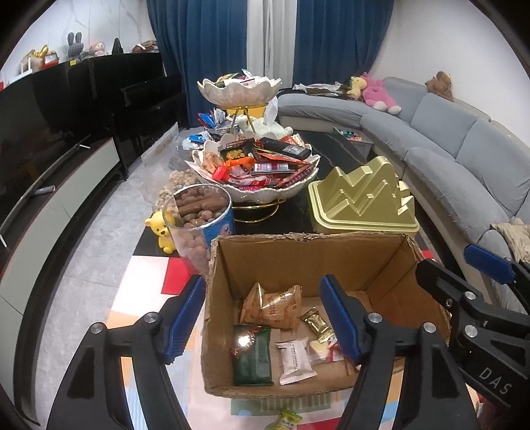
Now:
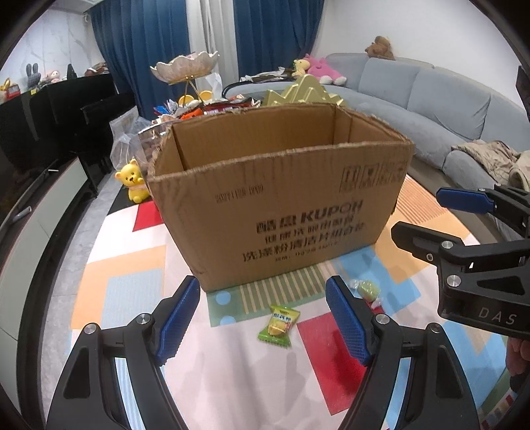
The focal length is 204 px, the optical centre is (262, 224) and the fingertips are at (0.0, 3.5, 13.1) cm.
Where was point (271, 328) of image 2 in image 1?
[277, 428]
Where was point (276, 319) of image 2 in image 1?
[282, 424]
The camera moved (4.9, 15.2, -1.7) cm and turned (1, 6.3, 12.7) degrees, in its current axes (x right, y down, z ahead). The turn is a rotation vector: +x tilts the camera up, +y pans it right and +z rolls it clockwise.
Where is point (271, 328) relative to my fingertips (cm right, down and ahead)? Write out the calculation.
Same point in image 1: (277, 428)
Lens distortion: too large to triangulate
Estimated depth ≈ 17.2 cm
Right of the camera ≈ 0.8 cm
Down from the camera ≈ 9.6 cm
Offset = (right, down, depth) − fingertips = (0.8, 9.6, 17.2) − (0.0, 3.5, 13.1) = (0.8, 6.1, 4.1) cm
Would closing now pinch that exact spot? no
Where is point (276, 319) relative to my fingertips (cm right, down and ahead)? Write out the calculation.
Same point in image 1: (282, 424)
Lens distortion: too large to triangulate
Estimated depth ≈ 17.7 cm
Right of the camera ≈ 1.3 cm
Down from the camera ≈ 8.9 cm
Offset = (right, down, depth) − fingertips = (1.3, 8.9, 17.7) − (0.0, 3.5, 13.1) = (1.3, 5.4, 4.6) cm
Would closing now pinch that exact spot? no
